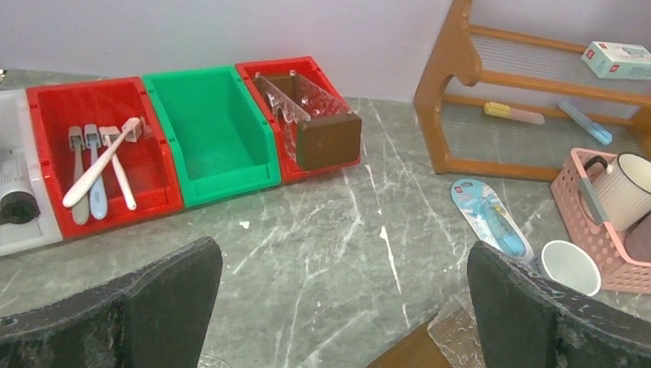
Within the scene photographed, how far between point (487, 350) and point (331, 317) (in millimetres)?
373

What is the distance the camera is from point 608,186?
0.612 meters

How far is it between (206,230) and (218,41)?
0.975 ft

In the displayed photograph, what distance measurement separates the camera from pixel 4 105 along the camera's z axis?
50.6cm

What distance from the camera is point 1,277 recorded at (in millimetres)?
449

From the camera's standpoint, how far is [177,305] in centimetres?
11.7

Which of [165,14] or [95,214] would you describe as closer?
[95,214]

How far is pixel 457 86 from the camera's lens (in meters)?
0.761

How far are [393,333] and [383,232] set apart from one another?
0.138 m

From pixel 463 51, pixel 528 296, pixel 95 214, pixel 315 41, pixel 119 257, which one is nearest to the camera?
pixel 528 296

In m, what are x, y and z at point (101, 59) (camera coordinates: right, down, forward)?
(-0.325, -0.181, 0.661)

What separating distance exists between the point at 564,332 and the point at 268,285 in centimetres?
43.9

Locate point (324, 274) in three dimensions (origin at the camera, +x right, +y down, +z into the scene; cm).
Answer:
(0.0, 10.7, 51.2)

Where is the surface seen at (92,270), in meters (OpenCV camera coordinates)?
(-0.242, 0.091, 0.468)

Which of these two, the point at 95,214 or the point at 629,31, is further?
the point at 629,31

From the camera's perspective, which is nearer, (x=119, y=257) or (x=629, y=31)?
(x=119, y=257)

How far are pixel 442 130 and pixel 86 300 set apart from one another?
2.091ft

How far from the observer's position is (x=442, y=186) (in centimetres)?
64.7

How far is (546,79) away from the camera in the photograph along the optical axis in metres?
0.598

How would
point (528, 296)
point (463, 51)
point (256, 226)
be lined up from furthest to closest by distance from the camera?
point (463, 51), point (256, 226), point (528, 296)

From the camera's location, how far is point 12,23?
61.5 cm

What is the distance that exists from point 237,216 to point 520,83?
41.8 centimetres

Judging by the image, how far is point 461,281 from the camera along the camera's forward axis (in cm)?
53.8
